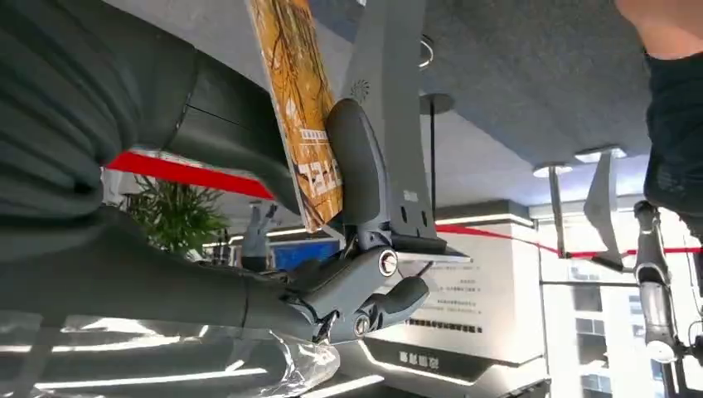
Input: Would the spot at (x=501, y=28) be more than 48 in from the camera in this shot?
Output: yes
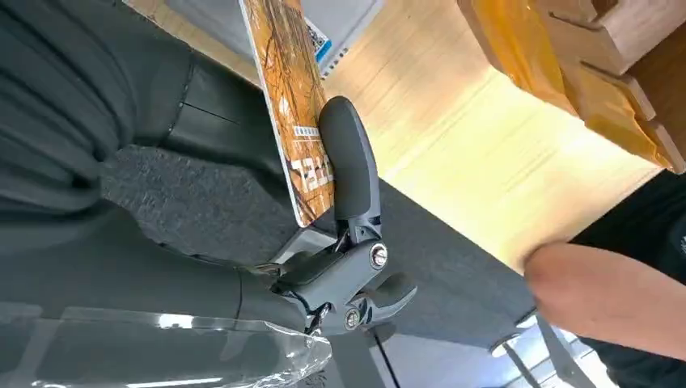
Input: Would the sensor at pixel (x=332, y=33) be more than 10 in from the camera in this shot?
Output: no
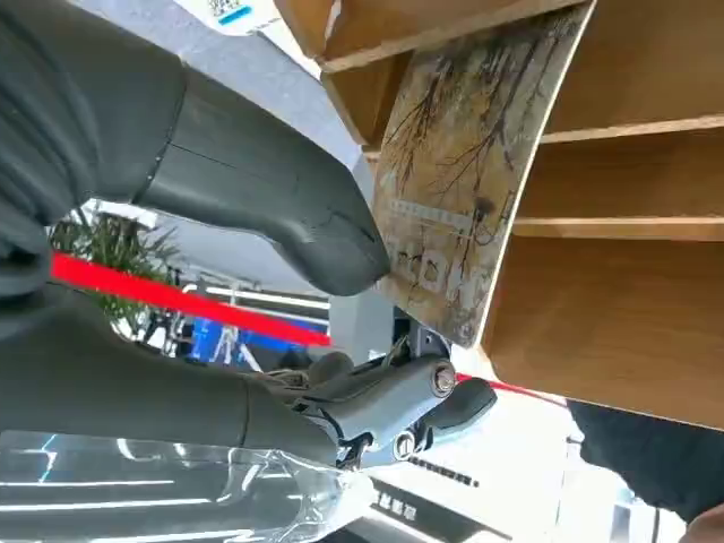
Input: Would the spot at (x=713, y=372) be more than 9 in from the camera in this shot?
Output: no
